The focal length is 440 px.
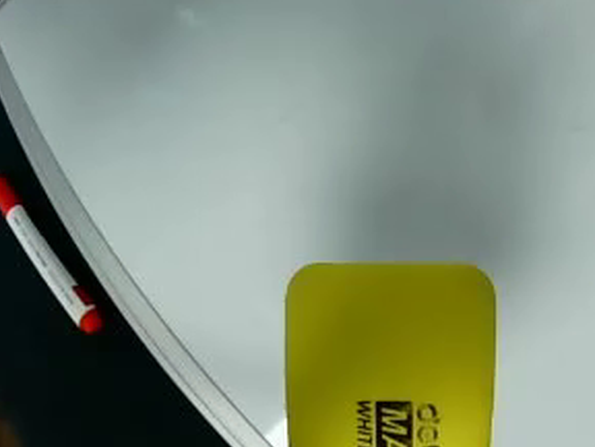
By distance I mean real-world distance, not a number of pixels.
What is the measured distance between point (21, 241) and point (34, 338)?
0.208ft

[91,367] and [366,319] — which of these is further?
[91,367]

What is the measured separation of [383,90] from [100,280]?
0.633ft

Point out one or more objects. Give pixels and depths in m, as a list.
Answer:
- flat yellow eraser (393, 414): 0.082 m

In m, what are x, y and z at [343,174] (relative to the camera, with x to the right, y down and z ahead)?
(0.023, -0.025, 0.223)

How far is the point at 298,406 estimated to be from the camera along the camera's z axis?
86mm

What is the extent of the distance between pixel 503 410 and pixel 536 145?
0.475ft

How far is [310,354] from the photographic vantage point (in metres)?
0.089

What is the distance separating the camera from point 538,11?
0.721 ft

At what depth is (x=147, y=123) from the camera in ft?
0.814

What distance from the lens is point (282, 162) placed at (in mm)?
230

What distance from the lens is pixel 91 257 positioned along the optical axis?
243 millimetres

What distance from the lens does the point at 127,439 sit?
228mm

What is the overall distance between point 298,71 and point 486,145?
4.37 inches

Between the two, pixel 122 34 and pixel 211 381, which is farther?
pixel 122 34

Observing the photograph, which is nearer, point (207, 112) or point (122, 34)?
point (207, 112)

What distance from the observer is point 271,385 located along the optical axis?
214mm

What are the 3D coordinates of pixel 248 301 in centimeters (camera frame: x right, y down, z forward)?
(-2.6, 3.9, 22.2)
